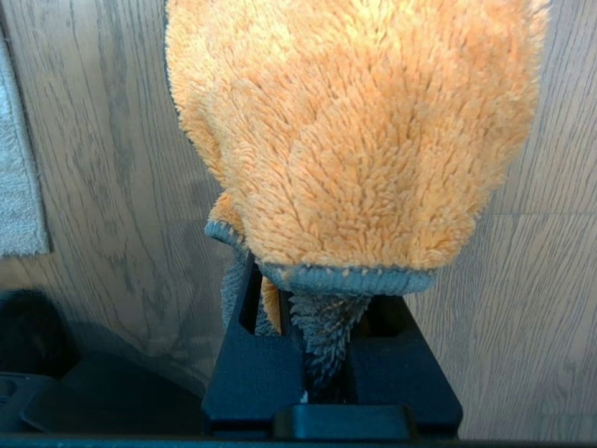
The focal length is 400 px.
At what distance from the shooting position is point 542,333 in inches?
21.46

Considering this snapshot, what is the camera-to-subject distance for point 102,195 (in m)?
0.454

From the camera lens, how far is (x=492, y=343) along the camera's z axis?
549 mm

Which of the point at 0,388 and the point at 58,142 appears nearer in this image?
the point at 0,388

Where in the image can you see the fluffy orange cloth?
(356, 137)

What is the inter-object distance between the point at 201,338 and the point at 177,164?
0.781ft

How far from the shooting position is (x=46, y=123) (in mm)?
422

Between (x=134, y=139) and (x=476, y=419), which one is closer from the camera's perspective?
(x=134, y=139)

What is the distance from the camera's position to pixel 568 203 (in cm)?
47.6

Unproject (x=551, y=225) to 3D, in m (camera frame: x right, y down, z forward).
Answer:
(0.297, 0.002, 0.486)

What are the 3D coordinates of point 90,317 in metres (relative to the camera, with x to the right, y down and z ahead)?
(-0.279, 0.124, 0.516)

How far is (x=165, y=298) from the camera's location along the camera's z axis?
1.663 ft

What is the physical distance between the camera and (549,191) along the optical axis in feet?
1.539

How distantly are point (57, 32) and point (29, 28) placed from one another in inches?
1.14

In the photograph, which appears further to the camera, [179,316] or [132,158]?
[179,316]

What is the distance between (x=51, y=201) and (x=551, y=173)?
0.578 meters

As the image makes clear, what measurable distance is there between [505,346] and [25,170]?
0.641 meters

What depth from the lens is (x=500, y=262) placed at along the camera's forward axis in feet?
1.646
